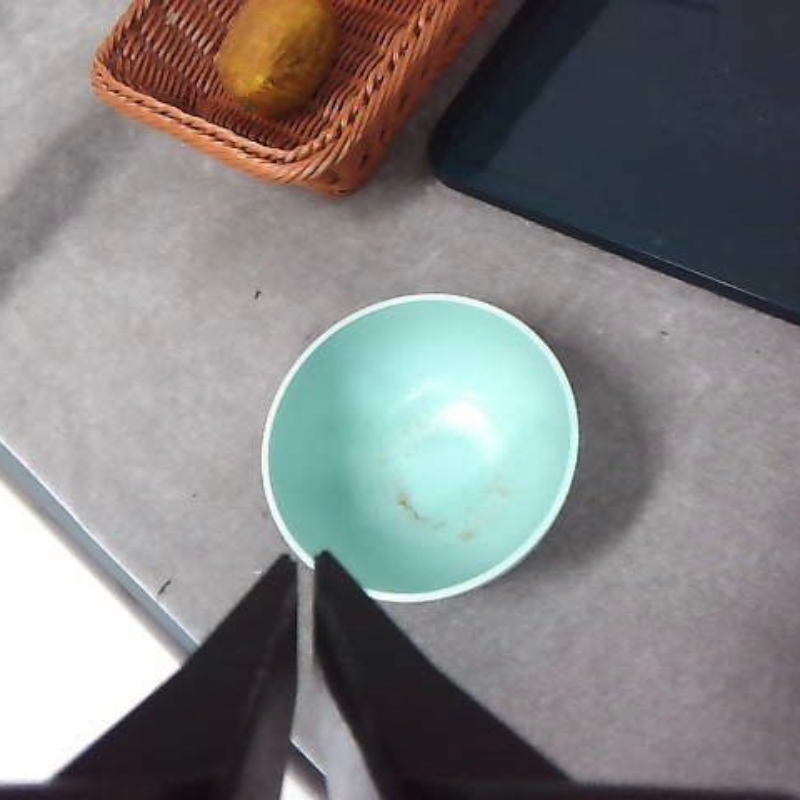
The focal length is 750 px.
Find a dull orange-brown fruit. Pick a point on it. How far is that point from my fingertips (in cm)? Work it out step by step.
Where the fingertips would meet: at (307, 578), depth ≈ 12.3 cm
Dull orange-brown fruit: at (279, 49), depth ≈ 38.7 cm
Ahead = object depth - fingertip depth = 38.7 - 12.3 = 26.4 cm
Right of the fingertips ≈ -1.2 cm
Down from the fingertips ≈ -20.9 cm
Distance = sqrt(ahead^2 + right^2 + down^2) = sqrt(26.4^2 + (-1.2)^2 + (-20.9)^2) = 33.7 cm
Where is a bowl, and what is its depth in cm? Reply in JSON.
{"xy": [419, 437], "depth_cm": 33.7}
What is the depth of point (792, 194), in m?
0.308
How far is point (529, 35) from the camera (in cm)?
39.0
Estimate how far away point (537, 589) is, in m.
0.295
